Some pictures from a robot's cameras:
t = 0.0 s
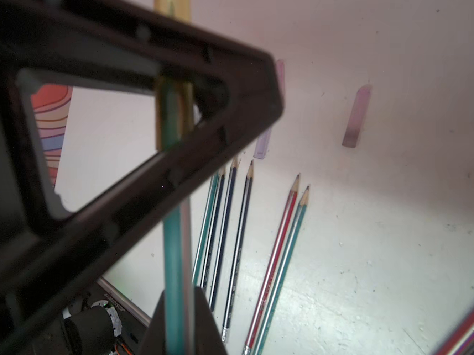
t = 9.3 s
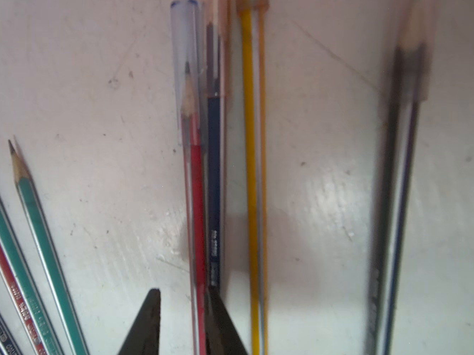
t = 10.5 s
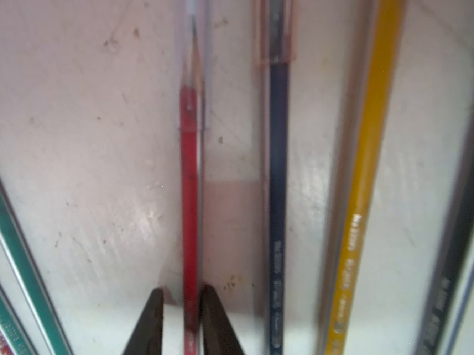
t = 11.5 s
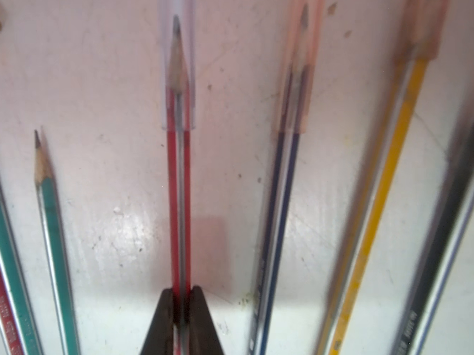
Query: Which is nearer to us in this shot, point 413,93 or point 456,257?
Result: It's point 413,93.
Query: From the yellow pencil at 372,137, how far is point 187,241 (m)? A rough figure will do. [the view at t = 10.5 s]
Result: I'd say 0.07 meters.
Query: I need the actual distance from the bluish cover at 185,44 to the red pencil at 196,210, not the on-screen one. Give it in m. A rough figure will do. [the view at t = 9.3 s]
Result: It comes to 0.06 meters.
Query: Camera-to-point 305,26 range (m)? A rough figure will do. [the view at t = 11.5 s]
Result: 0.09 meters.
